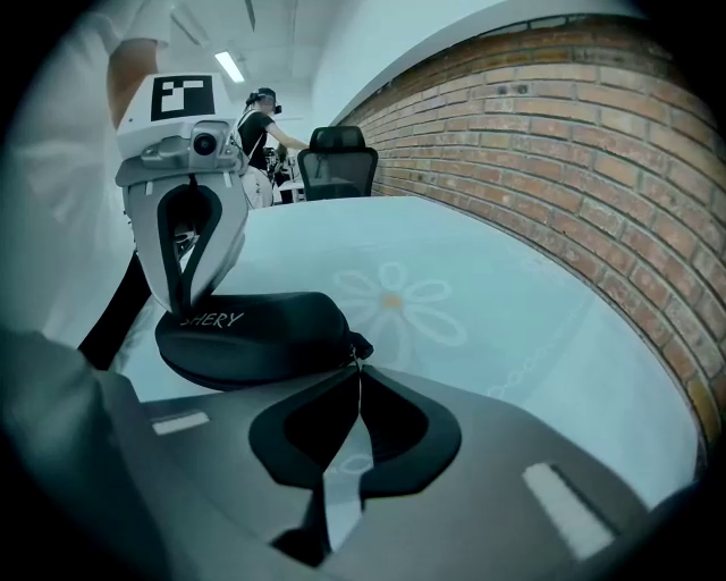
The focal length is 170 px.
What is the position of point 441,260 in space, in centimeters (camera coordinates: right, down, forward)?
(12.1, -3.8, 25.7)

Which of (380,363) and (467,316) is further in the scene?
(467,316)

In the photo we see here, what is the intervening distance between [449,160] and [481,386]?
0.773m

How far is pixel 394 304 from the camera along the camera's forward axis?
18.2 cm

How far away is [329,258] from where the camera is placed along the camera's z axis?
26.0 cm

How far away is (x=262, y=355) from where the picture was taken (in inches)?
3.44

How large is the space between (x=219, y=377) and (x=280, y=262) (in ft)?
0.633

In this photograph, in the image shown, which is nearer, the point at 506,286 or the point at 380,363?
the point at 380,363

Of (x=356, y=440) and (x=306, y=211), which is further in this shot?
(x=306, y=211)

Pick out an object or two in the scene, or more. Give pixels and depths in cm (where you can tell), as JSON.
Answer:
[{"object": "person", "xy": [262, 115]}, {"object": "case", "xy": [255, 335], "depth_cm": 8.1}, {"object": "brick wall", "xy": [546, 124]}, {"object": "office chair", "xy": [339, 149], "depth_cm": 93.3}]

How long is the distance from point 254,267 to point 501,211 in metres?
0.666

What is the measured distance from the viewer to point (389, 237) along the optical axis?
32.2 cm

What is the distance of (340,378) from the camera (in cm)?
9.0

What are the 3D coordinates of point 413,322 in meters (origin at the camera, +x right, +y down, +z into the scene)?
(0.047, 0.037, 0.162)

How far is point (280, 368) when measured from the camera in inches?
3.78

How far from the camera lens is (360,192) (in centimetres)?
107.6

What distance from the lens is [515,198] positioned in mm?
379

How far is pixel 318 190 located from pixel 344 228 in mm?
884
